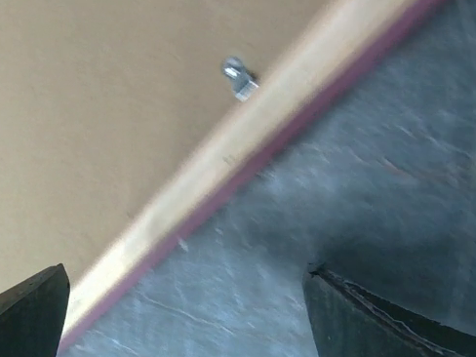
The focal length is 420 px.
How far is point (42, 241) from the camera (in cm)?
25.0
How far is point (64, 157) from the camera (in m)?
0.224
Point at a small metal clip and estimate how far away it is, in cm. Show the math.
Position in the image: (233, 68)
Endpoints: (229, 57), (249, 95)
Apparent span = √((249 - 229)² + (95 - 57)²) = 43 px
True span ≈ 1.6 cm
Depth = focal length · true span / apparent span = 420 · 1.6 / 43 = 15.6 cm
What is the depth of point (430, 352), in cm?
7.4
